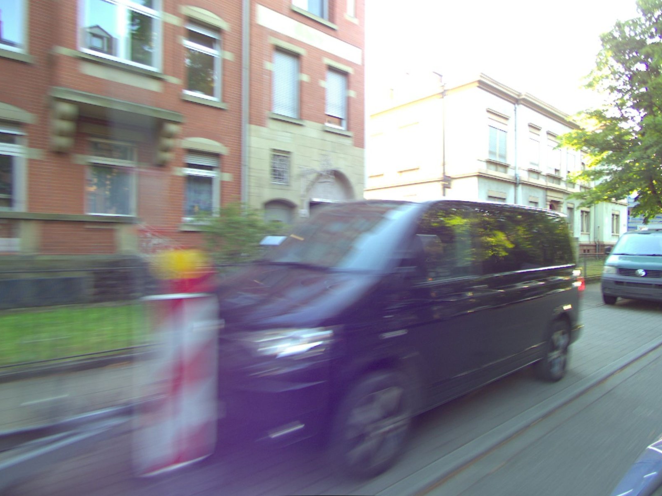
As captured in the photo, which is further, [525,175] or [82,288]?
[525,175]

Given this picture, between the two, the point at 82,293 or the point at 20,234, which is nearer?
the point at 20,234

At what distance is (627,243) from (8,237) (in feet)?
49.5

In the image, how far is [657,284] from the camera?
372 inches

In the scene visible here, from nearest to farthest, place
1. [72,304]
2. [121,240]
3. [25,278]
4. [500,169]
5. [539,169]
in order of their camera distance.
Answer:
1. [25,278]
2. [72,304]
3. [121,240]
4. [500,169]
5. [539,169]

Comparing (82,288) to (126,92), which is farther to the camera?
(82,288)

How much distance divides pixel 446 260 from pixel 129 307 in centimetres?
656

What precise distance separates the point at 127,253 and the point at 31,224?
2298 mm

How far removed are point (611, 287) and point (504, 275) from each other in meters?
8.69

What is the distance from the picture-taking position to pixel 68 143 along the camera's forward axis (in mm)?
9720

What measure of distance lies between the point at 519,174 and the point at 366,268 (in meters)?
23.9

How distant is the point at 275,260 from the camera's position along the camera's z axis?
3.39 metres

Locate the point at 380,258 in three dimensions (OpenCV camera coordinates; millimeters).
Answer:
(352, 74, 2893)

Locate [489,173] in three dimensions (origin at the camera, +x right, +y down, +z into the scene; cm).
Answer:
(839, -379, 2168)

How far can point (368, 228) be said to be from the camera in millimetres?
3238

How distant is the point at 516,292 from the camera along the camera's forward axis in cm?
387

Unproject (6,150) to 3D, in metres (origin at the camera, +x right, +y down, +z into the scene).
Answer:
(-7.30, -2.12, 9.22)

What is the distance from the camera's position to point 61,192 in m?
9.65

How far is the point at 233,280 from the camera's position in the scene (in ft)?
10.7

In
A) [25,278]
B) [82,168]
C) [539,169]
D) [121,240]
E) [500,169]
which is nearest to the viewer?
[25,278]

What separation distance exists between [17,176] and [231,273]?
878 centimetres

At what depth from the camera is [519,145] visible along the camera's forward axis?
2385 centimetres

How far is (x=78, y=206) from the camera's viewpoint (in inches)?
389
